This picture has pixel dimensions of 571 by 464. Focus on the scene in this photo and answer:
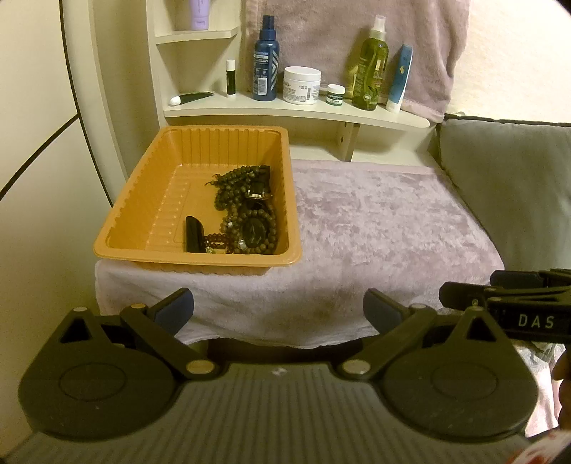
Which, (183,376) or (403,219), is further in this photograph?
(403,219)

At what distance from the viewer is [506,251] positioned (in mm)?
323

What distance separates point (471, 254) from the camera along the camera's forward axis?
13.10 inches

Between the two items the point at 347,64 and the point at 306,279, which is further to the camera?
the point at 347,64

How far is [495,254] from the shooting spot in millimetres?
334

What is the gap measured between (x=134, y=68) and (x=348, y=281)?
0.531m

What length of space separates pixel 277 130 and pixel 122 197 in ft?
0.831

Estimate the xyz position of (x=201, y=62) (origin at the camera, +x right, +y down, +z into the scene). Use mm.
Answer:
(-141, -300, 405)

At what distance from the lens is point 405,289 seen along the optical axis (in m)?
0.296

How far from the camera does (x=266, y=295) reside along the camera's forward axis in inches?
11.48

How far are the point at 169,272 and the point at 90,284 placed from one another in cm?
37.3

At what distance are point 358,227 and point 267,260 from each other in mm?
171

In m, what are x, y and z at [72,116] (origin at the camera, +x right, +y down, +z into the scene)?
(-0.412, -0.220, 0.376)

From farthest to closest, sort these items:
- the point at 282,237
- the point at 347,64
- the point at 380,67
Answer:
the point at 347,64 > the point at 380,67 > the point at 282,237

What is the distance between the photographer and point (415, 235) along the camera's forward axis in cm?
35.2

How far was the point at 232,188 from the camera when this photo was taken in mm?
346

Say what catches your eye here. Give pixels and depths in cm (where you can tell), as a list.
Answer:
- orange plastic tray (143, 210): 31.0 cm
- reddish bead bracelet (216, 237)
- green bottle (370, 65): 36.4 cm
- blue spray bottle (266, 58): 35.5 cm
- cream shelf (296, 112): 39.9 cm
- mauve plush cloth (375, 228): 35.5 cm

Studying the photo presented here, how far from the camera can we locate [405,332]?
0.072m
